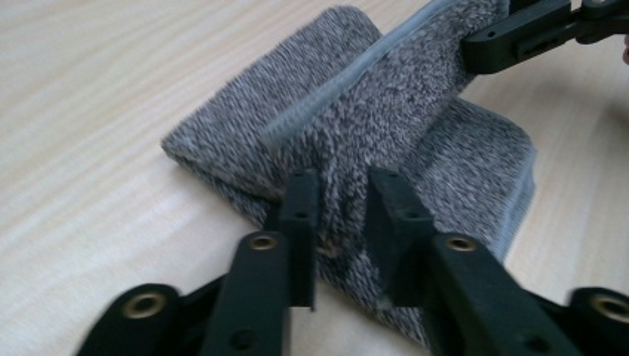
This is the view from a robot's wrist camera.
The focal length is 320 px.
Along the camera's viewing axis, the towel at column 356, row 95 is 12 cm out.
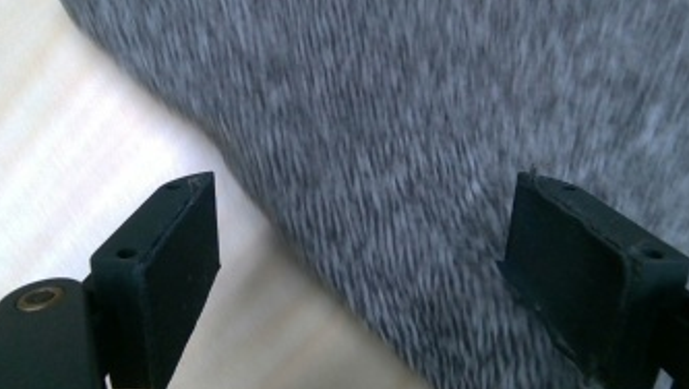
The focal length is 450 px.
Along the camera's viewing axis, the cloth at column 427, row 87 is 13 cm out.
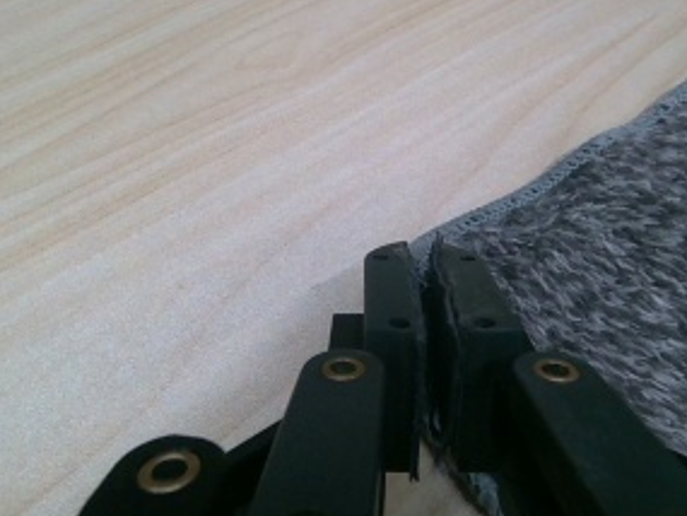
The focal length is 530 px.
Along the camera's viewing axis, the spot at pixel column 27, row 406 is 11 cm out.
